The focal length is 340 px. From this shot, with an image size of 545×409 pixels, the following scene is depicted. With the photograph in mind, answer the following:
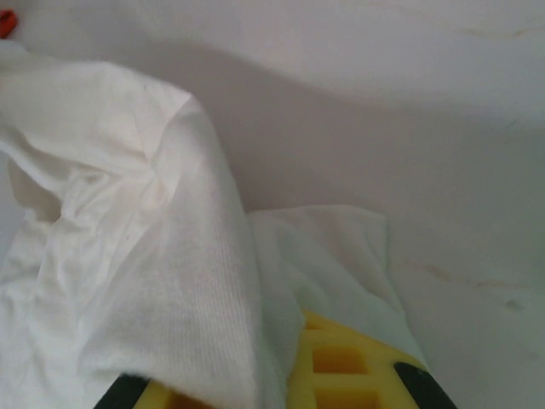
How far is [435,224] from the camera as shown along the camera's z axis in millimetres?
201

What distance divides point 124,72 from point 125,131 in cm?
4.0

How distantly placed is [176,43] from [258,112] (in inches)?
4.97

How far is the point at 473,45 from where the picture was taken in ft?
0.750

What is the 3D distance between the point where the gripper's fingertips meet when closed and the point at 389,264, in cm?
13.0

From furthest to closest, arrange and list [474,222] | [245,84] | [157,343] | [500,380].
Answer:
[245,84]
[474,222]
[500,380]
[157,343]

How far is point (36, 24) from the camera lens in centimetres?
40.4

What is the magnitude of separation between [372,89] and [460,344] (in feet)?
0.568

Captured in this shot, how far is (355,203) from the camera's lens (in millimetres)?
220

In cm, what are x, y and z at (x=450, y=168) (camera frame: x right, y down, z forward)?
(11.2, -2.3, 20.9)

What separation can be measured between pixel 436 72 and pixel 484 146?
0.210ft

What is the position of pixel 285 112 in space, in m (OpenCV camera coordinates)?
(0.011, -0.071, 0.258)

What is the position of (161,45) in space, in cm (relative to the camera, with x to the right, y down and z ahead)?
(-10.7, -15.5, 32.5)

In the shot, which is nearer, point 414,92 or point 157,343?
point 157,343

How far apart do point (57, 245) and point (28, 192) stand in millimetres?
66

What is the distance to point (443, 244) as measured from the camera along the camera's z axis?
197 millimetres

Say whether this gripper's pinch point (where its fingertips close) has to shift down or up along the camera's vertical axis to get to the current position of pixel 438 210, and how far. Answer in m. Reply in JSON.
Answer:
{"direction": "up", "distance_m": 0.030}

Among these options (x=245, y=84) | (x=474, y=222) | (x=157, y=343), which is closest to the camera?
(x=157, y=343)

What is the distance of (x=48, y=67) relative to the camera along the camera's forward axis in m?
0.230

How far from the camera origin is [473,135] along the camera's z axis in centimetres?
21.0

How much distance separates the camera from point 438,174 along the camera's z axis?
210mm

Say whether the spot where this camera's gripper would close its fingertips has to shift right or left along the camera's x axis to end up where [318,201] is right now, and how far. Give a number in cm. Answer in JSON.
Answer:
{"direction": "right", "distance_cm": 3.1}

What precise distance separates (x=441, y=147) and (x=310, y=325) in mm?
180

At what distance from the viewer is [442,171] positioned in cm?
21.0

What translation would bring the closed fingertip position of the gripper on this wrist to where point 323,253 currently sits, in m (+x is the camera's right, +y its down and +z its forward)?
(0.031, -0.004, 0.111)

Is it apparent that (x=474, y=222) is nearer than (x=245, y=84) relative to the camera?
Yes

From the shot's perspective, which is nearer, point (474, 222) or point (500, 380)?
point (500, 380)
